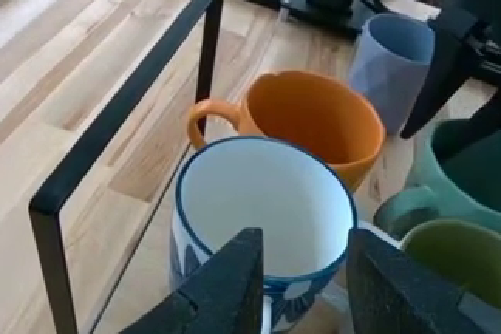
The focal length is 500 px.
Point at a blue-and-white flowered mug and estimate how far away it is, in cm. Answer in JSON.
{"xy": [254, 184], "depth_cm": 24.8}
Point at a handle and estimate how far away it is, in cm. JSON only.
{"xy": [209, 107], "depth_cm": 30.6}
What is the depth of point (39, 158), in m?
0.408
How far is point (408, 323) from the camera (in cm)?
7.3
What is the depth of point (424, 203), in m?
0.291
